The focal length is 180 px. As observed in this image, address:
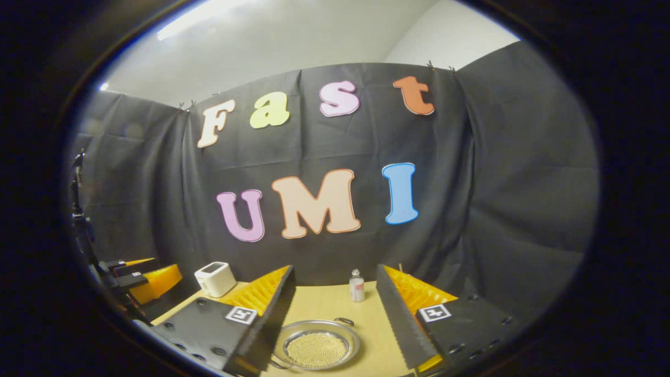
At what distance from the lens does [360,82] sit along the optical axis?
71.3 centimetres

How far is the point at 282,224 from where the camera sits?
0.78 m

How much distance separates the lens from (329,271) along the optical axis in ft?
2.60

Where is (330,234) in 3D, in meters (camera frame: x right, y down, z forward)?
(-0.020, 0.234, 0.775)

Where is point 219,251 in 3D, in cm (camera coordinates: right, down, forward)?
(-65.4, 40.1, 78.4)

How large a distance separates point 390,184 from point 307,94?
24.20 inches

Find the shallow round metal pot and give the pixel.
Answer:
(316, 346)

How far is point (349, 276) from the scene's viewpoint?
792 millimetres

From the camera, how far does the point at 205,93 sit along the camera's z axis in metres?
0.71

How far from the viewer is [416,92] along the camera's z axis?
2.280 ft

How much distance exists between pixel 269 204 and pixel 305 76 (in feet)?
2.47

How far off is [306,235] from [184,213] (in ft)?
2.49

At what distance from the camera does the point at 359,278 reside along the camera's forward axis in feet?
2.06

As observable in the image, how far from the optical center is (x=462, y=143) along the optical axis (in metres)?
0.68

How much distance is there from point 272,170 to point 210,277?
2.246ft
